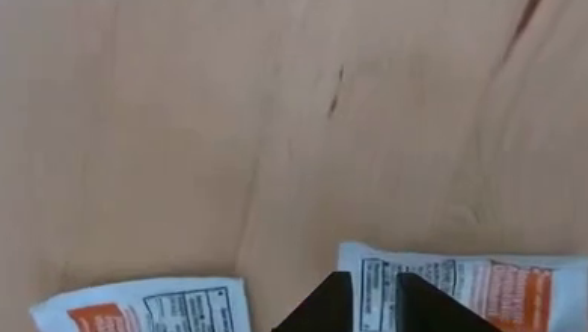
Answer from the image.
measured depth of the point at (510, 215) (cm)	11.7
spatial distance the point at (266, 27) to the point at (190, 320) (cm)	7.9
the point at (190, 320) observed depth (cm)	13.2
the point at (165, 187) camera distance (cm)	13.0
